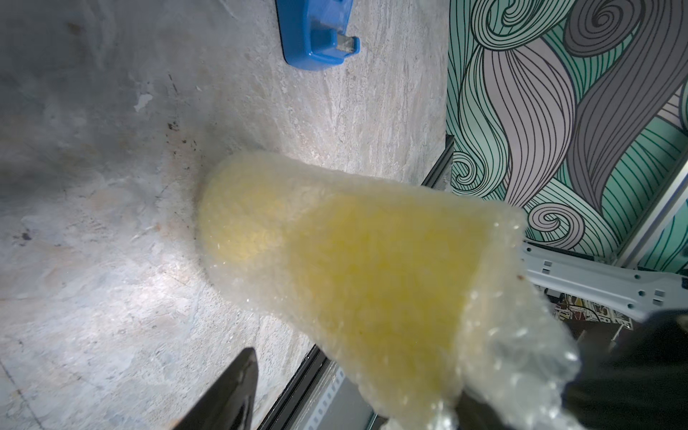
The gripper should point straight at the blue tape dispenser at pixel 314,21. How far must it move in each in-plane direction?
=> 1.9 cm to the left / 12.9 cm up
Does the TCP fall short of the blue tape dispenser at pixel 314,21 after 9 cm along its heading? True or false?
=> True
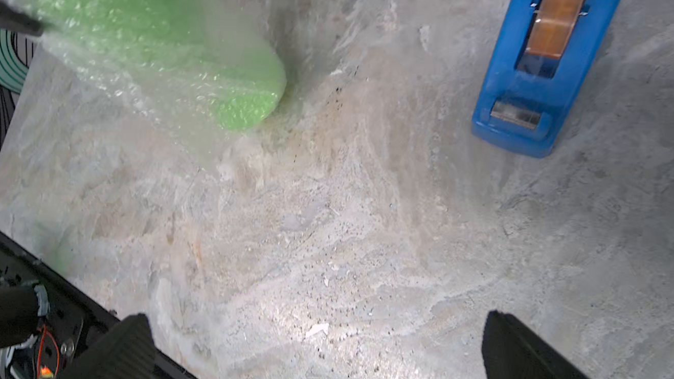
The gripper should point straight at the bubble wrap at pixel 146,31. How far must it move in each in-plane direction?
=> 9.1 cm to the left / 5.3 cm up
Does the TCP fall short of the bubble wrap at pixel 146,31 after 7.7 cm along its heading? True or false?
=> True
